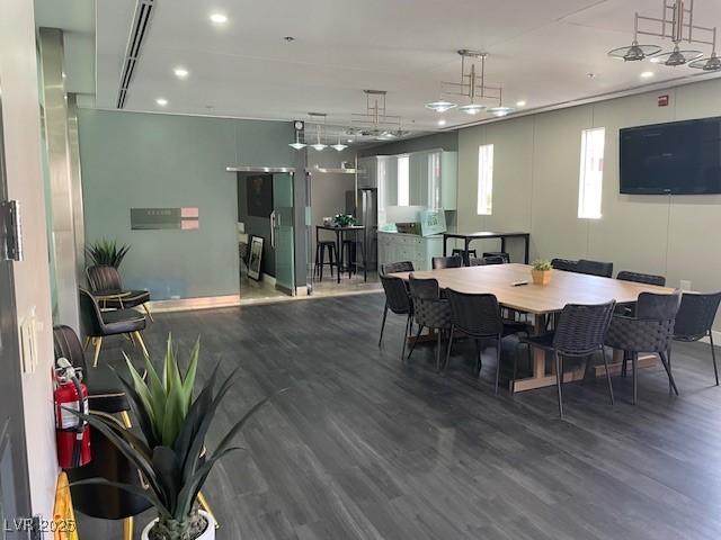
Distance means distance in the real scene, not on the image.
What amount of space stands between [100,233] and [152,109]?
1851 millimetres

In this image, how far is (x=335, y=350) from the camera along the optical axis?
5.78 m

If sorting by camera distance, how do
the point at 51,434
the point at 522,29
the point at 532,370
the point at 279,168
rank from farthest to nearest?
1. the point at 279,168
2. the point at 532,370
3. the point at 522,29
4. the point at 51,434

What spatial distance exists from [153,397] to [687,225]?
613cm

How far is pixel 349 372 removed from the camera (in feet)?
16.5

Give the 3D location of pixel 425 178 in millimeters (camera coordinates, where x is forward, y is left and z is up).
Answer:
(10508, -1235, 1751)

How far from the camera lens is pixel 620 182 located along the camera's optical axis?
6816 millimetres

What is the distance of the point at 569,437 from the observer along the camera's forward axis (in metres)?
3.65

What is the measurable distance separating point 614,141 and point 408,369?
4.15 metres

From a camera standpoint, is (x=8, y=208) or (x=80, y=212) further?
(x=80, y=212)

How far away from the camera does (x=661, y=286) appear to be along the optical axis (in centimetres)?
528

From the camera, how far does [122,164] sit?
762 cm

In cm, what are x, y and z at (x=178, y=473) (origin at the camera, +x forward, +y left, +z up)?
(173, 57, -64)

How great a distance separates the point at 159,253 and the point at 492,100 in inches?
199

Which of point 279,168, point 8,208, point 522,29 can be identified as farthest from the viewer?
point 279,168

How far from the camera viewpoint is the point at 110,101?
6875mm

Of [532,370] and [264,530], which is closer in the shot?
[264,530]

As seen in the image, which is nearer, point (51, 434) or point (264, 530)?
point (51, 434)

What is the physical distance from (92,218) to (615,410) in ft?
22.2

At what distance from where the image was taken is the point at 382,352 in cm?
568

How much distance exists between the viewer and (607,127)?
6984mm

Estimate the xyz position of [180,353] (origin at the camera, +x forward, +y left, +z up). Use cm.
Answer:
(573, 187, -87)

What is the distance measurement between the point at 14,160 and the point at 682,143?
6538mm
